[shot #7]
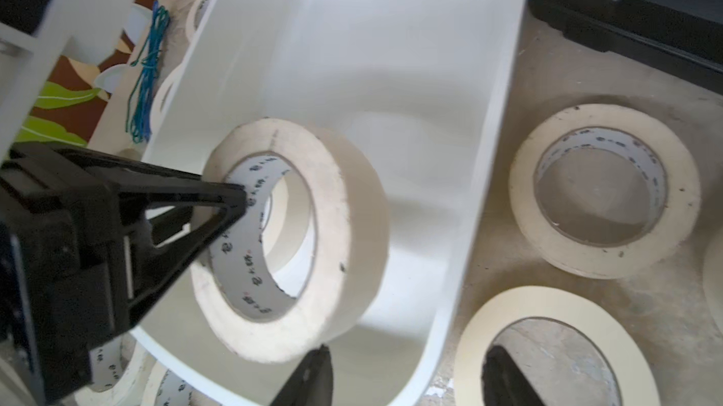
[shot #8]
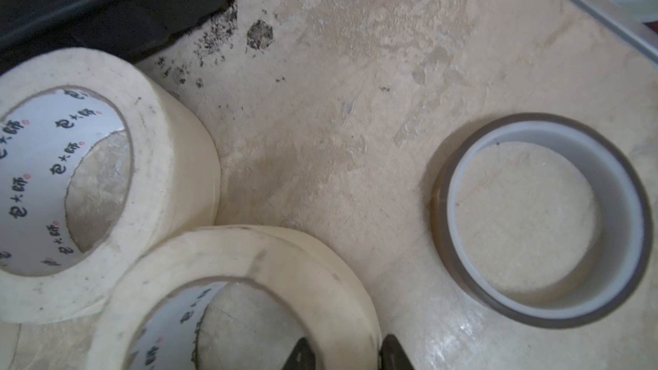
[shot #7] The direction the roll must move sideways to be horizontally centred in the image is left.
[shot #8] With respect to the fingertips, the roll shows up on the left side of the frame.
